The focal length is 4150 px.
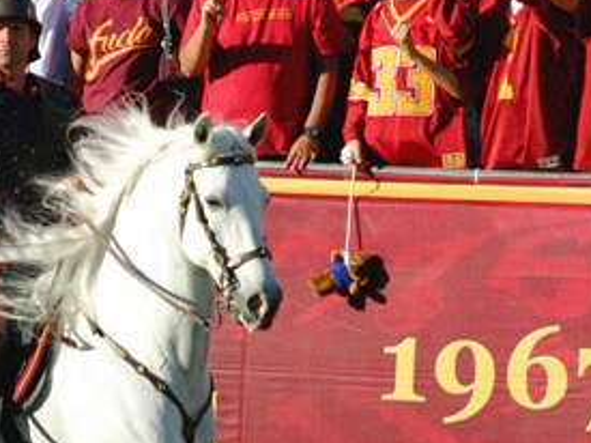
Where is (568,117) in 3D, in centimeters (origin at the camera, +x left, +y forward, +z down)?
(-120, 1833, -46)

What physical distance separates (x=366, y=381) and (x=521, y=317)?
77 centimetres

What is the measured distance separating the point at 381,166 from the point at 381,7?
0.99 m

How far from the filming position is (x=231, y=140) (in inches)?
554

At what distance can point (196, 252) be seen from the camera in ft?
46.0

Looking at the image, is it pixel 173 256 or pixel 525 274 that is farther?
pixel 525 274

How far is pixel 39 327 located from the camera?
15174 millimetres

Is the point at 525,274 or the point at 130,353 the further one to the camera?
the point at 525,274

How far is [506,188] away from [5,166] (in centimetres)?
264

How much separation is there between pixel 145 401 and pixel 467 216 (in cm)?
323

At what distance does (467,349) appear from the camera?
57.3 ft

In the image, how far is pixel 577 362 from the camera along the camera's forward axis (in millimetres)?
17237

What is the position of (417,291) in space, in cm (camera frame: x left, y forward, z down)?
(-52, 1755, 30)

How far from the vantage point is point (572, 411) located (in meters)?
17.3

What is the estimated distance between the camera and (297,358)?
1785cm

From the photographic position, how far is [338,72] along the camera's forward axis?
18744 millimetres

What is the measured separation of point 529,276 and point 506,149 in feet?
3.74

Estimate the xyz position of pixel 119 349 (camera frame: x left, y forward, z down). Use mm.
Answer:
(621, 14627, 451)

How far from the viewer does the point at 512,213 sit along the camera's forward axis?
17.3 m

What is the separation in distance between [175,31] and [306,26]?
1.08m
